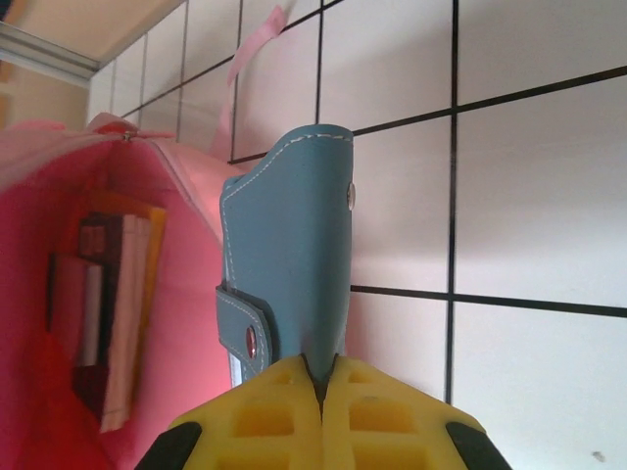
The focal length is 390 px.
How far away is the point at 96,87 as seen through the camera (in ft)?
1.974

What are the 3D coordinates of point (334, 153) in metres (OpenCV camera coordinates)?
(0.005, -0.020, 0.091)

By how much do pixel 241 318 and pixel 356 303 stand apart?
0.123 m

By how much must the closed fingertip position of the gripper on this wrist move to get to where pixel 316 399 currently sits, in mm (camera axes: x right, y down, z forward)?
(-1, -5, -23)

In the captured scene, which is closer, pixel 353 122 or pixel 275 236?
pixel 275 236

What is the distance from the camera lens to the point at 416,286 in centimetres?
21.5

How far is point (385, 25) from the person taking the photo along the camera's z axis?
24.2 cm

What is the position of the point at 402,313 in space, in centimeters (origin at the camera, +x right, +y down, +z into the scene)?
(5.1, 4.2, 22.0)

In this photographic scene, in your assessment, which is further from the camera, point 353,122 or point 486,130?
point 353,122

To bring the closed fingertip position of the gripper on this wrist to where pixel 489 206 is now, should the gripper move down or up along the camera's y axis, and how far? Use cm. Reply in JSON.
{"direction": "up", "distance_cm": 5.1}

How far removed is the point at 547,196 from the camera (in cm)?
17.6

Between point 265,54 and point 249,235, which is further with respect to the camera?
point 265,54

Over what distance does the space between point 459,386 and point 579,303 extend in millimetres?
69

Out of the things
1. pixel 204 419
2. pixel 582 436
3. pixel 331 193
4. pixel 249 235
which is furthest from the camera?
pixel 582 436

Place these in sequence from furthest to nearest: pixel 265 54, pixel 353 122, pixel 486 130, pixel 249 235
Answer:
pixel 265 54 > pixel 353 122 > pixel 486 130 > pixel 249 235

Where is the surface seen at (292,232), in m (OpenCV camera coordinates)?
(-0.005, -0.002, 0.099)

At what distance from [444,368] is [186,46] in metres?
0.403

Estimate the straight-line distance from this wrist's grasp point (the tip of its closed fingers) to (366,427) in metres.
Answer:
0.024

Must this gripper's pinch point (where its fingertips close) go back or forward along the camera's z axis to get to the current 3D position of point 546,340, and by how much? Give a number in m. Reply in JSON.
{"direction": "forward", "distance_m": 0.078}

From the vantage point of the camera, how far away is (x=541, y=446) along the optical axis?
16.9cm

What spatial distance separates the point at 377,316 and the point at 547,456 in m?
0.102

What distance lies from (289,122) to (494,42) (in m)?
0.148

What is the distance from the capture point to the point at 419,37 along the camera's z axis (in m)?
0.225

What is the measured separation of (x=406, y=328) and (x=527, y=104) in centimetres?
13.0

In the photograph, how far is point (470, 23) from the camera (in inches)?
8.10

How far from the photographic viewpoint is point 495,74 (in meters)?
0.195

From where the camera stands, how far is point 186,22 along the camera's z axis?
41.8cm
